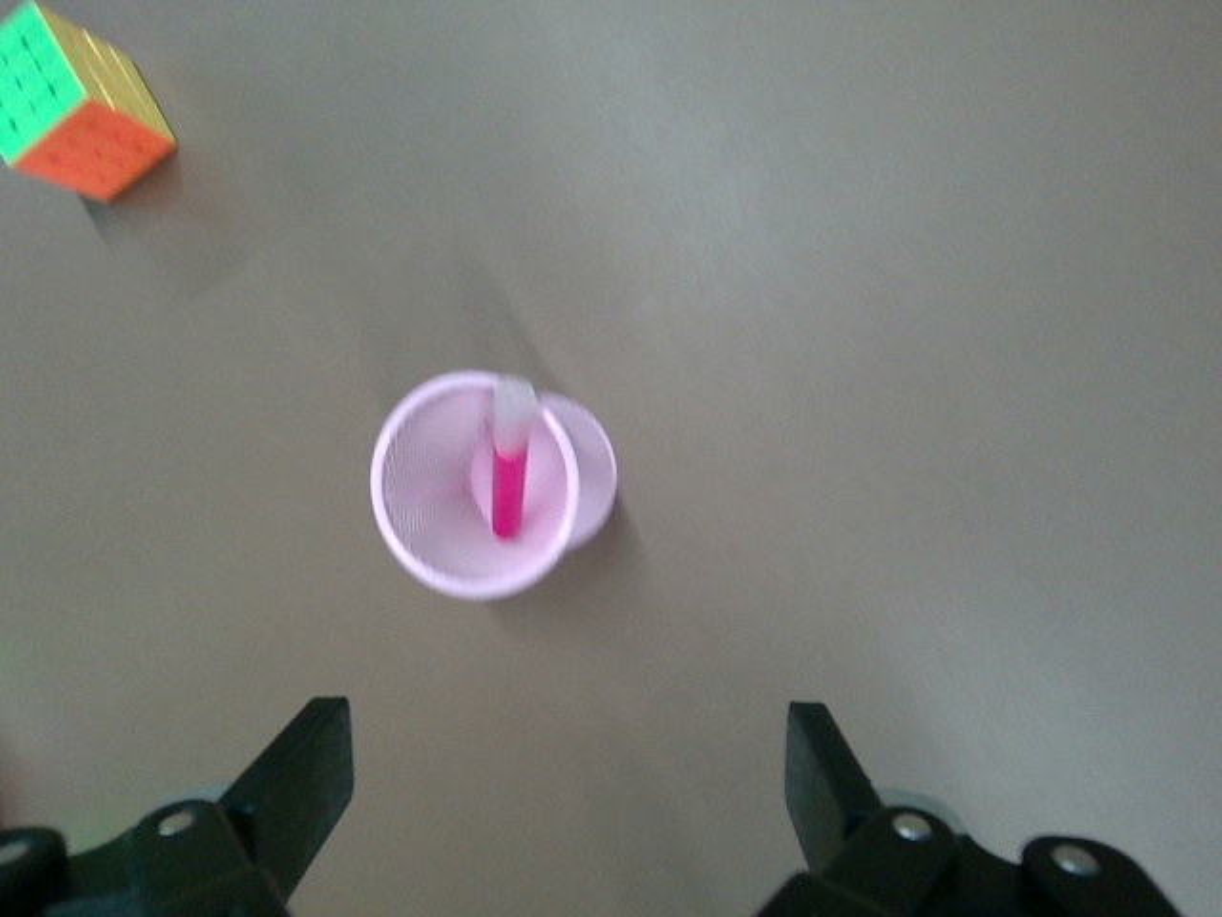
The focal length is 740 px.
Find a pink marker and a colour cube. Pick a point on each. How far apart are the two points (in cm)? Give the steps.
Pink marker: at (510, 493), depth: about 34.4 cm
Colour cube: at (83, 106), depth: about 37.2 cm
Offset across the image: about 29.5 cm
Depth offset = 37.2 - 34.4 = 2.8 cm
Straight-line distance = sqrt(offset across the image^2 + depth offset^2) = sqrt(29.5^2 + 2.8^2) = 29.6 cm
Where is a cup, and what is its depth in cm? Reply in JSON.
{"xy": [411, 518], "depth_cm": 33.0}
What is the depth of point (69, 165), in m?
0.400
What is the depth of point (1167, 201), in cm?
33.2
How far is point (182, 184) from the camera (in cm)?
42.7
